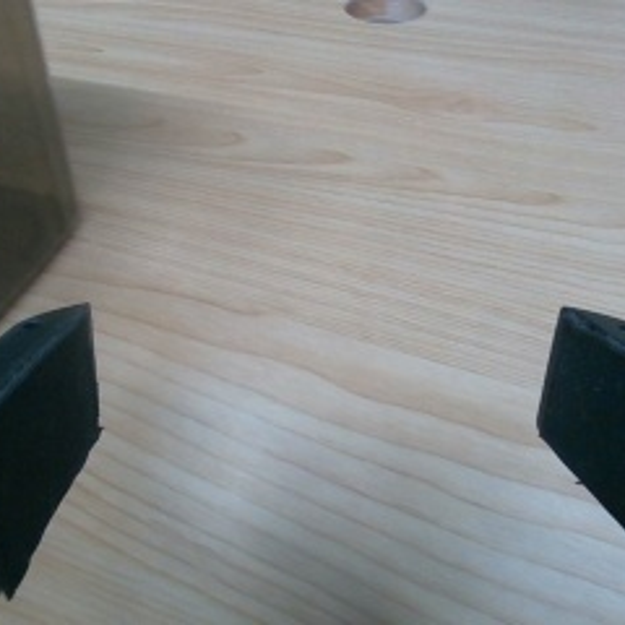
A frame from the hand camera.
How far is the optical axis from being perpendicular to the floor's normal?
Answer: 49 deg.
